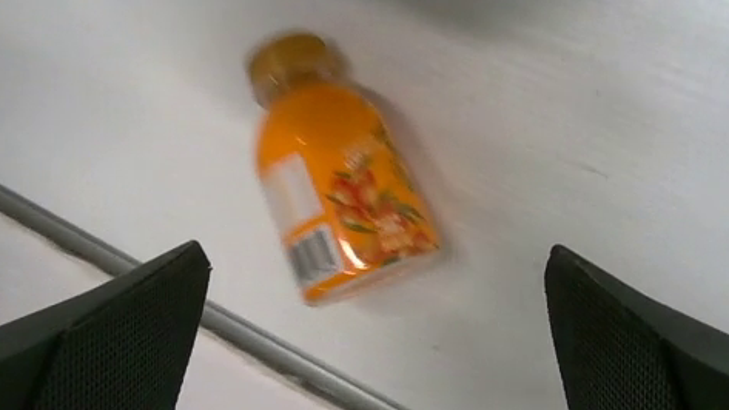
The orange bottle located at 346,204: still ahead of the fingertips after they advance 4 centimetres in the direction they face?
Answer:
yep
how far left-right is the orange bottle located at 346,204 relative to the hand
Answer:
left by 1.5 centimetres
